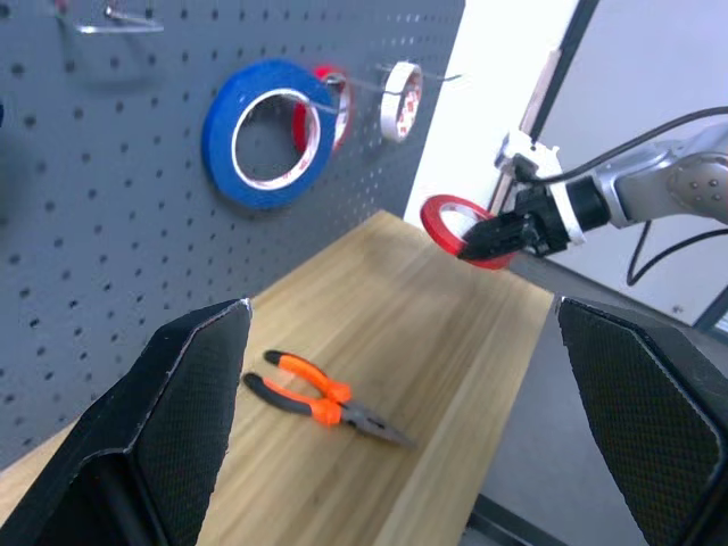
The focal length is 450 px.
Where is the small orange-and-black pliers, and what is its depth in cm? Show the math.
Pixel: (334, 408)
Edges: (323, 422), (342, 384)
Span in the image = sqrt((342 - 323)**2 + (422 - 384)**2) = 42 px
Real span ~ 3.8 cm
Distance from the camera = focal length * real span / span in the image = 450 * 3.8 / 42 = 40.7 cm
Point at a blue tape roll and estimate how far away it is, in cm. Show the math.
Pixel: (264, 80)
Edges: (235, 200), (301, 68)
Span in the image = sqrt((301 - 235)**2 + (200 - 68)**2) = 148 px
Real span ~ 11.4 cm
Distance from the camera = focal length * real span / span in the image = 450 * 11.4 / 148 = 34.7 cm
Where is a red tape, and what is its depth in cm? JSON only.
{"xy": [436, 205], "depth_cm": 49.8}
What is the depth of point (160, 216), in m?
0.318
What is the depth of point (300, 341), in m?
0.455
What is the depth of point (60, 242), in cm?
26.3
